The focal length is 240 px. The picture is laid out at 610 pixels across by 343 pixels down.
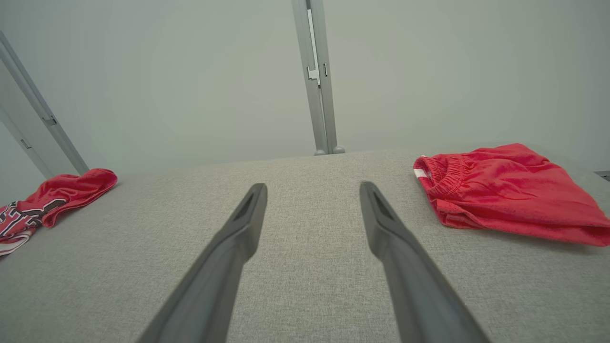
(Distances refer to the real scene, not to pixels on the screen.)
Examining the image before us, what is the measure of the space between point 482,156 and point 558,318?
0.178 m

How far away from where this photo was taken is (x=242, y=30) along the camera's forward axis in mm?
572

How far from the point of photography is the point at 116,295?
23.0 centimetres

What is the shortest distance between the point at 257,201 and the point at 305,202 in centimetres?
21.6

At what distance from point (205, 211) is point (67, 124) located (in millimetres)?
774

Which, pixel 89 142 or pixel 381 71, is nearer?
pixel 381 71

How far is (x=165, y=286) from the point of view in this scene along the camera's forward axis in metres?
0.231

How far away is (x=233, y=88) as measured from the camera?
0.644 metres

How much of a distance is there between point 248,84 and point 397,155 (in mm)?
442

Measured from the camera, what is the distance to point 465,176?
254 mm

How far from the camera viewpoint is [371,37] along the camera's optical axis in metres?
0.558

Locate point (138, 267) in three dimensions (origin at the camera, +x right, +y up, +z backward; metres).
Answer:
(-0.185, -0.109, -0.257)

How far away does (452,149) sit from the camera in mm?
391

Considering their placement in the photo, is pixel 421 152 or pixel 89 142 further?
pixel 89 142

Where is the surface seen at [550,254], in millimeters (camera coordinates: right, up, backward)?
(221, -76, -200)

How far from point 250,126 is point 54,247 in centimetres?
49.1

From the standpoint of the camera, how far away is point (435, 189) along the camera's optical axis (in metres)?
0.244

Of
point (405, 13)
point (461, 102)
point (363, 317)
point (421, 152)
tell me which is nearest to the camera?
point (363, 317)

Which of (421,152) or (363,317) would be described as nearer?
(363,317)

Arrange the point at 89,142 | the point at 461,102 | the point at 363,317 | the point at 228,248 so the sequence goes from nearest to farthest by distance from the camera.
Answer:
the point at 228,248 < the point at 363,317 < the point at 461,102 < the point at 89,142

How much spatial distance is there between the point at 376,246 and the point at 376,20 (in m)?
0.606

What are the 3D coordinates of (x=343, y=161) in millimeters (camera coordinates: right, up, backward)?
(66, 14, -399)

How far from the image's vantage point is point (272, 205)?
31.5 cm
